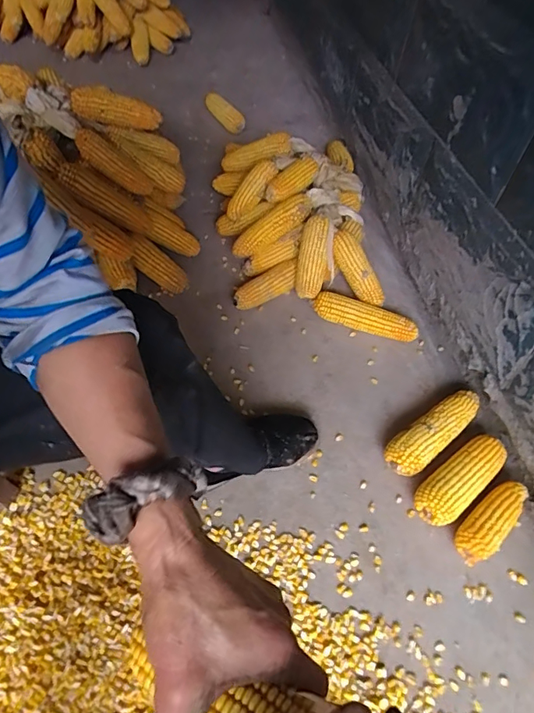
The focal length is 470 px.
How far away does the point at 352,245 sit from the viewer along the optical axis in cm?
93.3

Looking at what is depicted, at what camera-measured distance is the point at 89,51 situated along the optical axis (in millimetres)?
1557

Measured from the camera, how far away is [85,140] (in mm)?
817

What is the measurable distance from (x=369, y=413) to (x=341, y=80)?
854 millimetres

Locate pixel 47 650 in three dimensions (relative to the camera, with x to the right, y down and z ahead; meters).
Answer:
(-0.269, 0.359, 0.588)

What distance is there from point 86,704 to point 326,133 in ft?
4.36

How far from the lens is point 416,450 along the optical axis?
0.73 meters

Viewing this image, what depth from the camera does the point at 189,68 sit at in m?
1.52

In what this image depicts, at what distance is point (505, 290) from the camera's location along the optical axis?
26.88 inches

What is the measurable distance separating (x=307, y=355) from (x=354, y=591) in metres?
0.41

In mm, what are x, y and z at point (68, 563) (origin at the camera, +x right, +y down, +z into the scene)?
(-277, 289, 668)

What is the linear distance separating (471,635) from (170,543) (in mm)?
574

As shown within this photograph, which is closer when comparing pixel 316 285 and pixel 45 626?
pixel 45 626

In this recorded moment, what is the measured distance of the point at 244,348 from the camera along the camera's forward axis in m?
0.91

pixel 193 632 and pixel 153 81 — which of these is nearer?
pixel 193 632

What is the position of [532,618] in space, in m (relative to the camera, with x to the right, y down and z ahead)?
(0.367, 0.362, 0.656)

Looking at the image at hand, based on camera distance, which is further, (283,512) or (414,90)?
(414,90)

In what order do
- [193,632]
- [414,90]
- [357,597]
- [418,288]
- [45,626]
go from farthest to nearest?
[418,288], [414,90], [357,597], [45,626], [193,632]

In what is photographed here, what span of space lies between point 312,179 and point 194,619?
3.039ft

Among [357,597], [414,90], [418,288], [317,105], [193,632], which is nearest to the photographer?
[193,632]

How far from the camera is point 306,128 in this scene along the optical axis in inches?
52.79

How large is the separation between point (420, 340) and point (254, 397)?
1.155 feet

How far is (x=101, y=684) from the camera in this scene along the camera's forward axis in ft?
1.88
